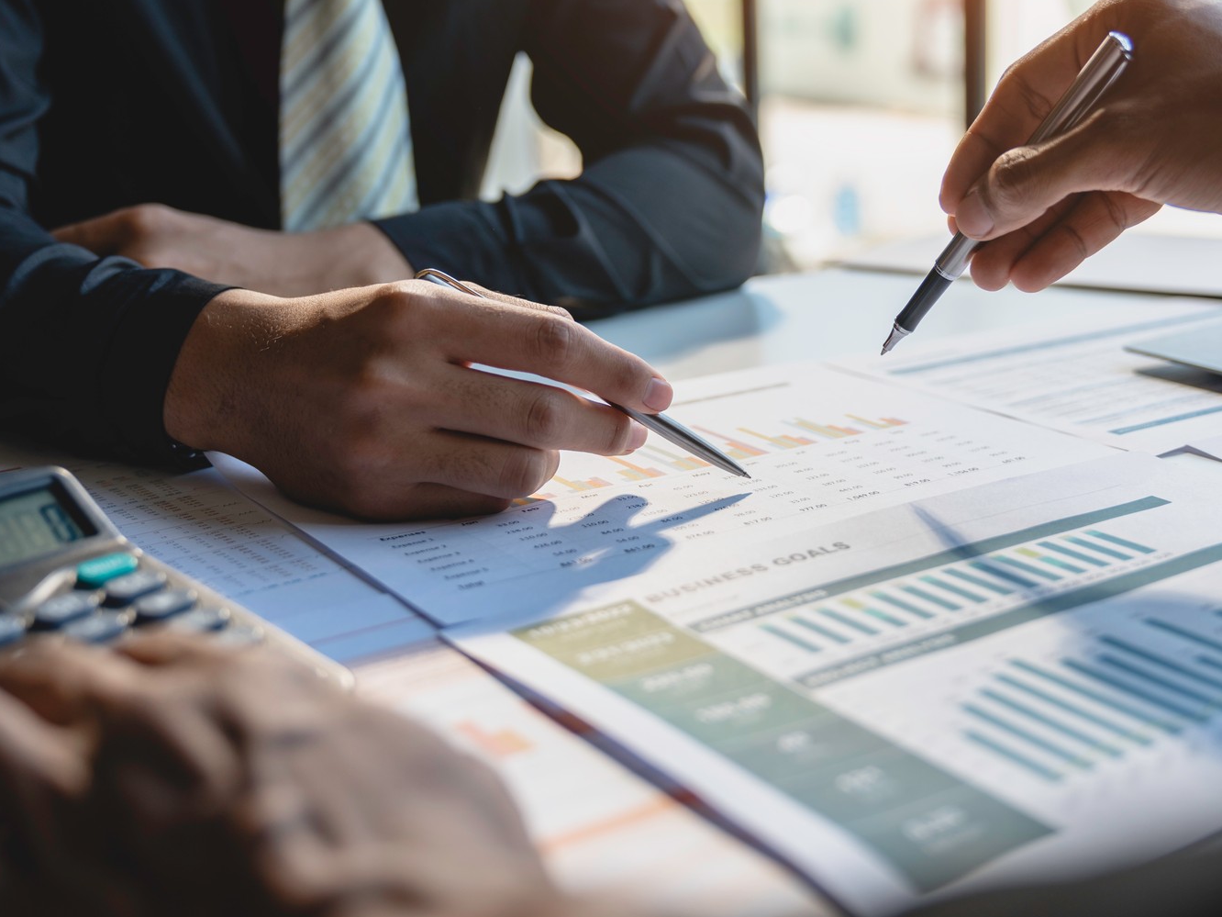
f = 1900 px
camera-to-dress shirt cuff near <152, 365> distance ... 26.5 inches
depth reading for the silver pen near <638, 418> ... 25.7 inches
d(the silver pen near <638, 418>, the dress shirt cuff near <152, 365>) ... 6.9 inches
